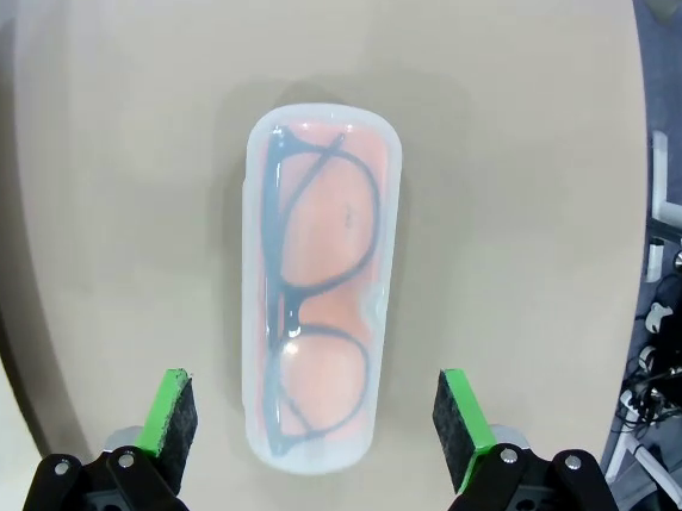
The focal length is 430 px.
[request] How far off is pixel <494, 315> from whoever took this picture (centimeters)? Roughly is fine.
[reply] Around 21 cm.
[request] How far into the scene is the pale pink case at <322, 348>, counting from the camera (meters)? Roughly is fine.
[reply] Depth: 0.21 m.
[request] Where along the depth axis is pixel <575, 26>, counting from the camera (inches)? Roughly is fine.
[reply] Approximately 7 in.
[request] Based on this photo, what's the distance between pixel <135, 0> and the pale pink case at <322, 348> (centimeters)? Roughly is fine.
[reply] ~19 cm
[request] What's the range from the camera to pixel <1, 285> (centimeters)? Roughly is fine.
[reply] The camera is 18 cm from pixel <1, 285>.
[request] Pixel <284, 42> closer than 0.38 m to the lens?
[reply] yes
